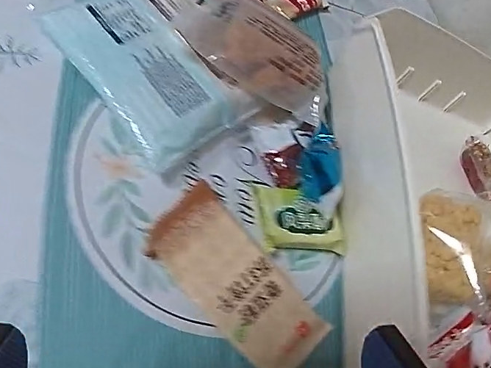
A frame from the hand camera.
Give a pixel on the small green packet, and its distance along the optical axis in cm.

column 303, row 221, 28.6 cm

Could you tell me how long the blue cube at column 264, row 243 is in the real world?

Not in view.

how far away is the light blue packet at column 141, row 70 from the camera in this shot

Approx. 28.4 cm.

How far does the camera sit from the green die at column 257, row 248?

Not found.

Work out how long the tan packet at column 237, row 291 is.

Approx. 12.7 cm.

